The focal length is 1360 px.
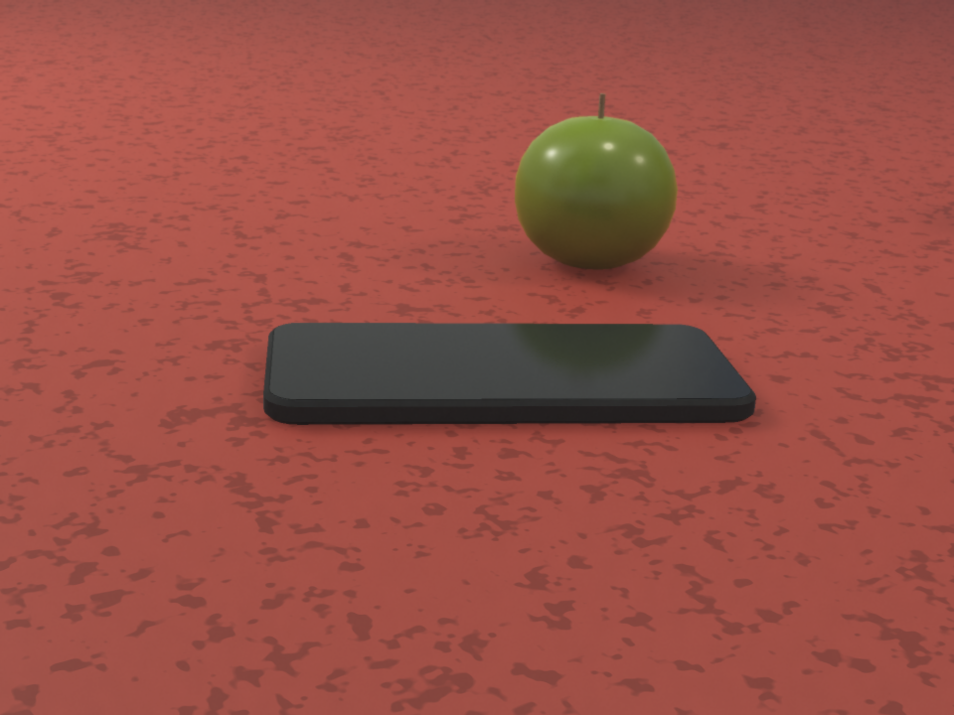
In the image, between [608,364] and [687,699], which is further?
[608,364]

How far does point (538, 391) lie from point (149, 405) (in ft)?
0.40

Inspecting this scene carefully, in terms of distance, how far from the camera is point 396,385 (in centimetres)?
42.9

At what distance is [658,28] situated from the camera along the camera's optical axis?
145.4 cm

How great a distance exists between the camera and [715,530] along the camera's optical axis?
36.3 centimetres

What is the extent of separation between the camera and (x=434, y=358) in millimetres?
453

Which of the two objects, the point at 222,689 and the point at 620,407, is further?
the point at 620,407

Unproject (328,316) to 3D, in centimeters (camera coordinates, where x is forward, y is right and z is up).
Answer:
(51.5, -5.6, 1.6)

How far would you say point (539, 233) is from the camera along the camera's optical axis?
0.57 m

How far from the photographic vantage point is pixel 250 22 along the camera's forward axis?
1350mm

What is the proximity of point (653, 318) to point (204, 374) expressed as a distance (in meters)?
0.18

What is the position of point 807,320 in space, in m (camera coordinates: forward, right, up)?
(0.536, 0.130, 0.015)

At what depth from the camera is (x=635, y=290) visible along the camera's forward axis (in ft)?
1.85

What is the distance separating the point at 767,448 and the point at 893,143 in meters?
0.54

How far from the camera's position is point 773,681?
11.69 inches

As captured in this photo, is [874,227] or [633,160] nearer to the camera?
[633,160]

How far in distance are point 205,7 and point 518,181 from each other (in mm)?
976
